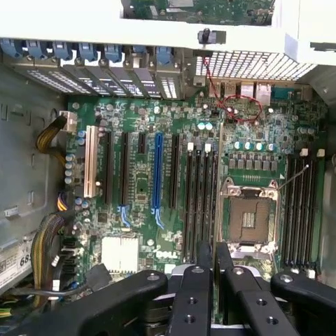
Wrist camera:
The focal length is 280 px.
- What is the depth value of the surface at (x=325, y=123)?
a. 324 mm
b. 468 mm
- a
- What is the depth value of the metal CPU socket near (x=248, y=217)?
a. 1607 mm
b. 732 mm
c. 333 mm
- c
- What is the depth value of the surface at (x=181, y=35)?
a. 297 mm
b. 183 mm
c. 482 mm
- b
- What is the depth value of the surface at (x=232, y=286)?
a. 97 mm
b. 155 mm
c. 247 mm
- a
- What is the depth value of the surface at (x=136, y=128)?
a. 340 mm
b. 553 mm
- a
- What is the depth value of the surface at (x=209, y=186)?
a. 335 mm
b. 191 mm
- a
